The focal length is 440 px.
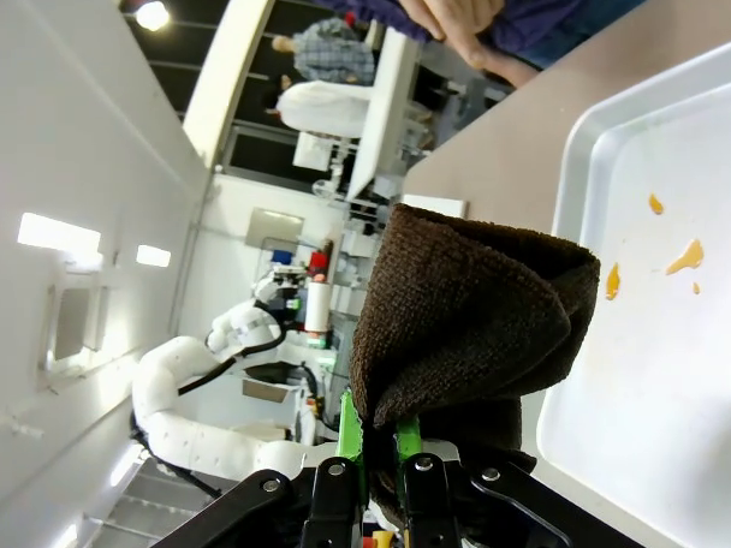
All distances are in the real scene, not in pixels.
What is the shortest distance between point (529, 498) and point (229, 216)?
6.078m

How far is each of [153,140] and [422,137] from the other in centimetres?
248.1

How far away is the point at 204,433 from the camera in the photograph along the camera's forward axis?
0.865m

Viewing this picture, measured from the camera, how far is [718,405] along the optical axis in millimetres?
206

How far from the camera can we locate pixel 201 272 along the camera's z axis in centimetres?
561.3

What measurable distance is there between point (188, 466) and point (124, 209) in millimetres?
3064

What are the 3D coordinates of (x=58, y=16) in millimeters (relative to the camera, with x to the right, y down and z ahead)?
(-1641, -1402, 1642)

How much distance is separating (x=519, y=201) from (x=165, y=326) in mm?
5074

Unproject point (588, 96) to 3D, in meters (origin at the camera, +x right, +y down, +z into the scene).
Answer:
(0.247, -0.198, 0.419)

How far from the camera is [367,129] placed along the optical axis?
2.172m

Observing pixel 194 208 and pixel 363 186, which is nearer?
pixel 363 186

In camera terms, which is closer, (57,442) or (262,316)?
(262,316)

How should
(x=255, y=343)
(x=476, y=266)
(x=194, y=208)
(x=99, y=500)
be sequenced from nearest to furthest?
(x=476, y=266) < (x=255, y=343) < (x=99, y=500) < (x=194, y=208)

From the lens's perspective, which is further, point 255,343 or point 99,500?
point 99,500

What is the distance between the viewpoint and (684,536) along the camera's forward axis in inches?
7.49

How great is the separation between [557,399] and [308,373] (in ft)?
7.637

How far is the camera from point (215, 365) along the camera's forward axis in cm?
104.8

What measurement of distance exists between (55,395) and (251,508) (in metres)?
3.248

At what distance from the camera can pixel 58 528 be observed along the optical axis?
2293 mm

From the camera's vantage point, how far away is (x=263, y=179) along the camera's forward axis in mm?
5887

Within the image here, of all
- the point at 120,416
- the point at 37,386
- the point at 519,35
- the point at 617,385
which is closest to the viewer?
the point at 617,385

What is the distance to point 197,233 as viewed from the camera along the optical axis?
5681mm

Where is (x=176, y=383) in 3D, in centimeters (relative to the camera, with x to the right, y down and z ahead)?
(-44.6, 25.7, 95.1)
